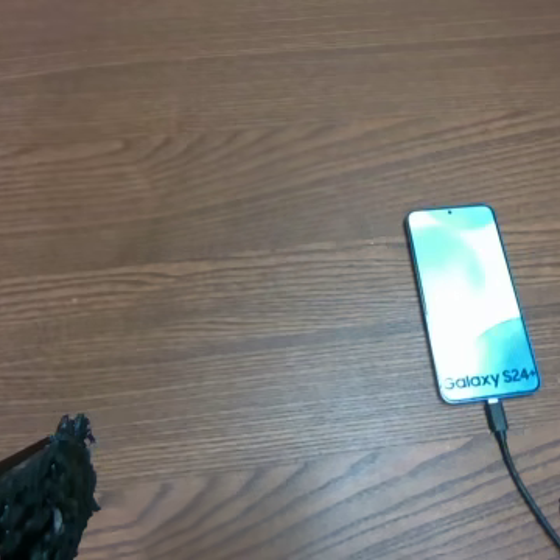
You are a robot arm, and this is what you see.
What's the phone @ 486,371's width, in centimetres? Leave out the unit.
7.6
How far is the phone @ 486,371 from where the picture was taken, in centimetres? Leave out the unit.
36.8
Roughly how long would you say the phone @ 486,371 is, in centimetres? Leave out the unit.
15.6
